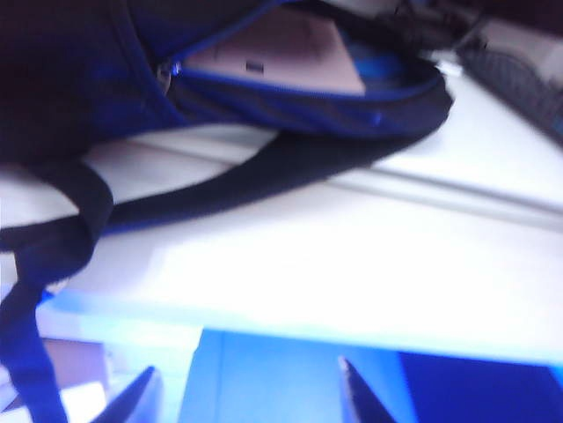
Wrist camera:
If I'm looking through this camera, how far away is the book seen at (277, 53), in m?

0.37

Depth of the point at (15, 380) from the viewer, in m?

0.24

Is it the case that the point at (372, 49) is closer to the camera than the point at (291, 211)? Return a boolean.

false

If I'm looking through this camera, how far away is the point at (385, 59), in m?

0.47

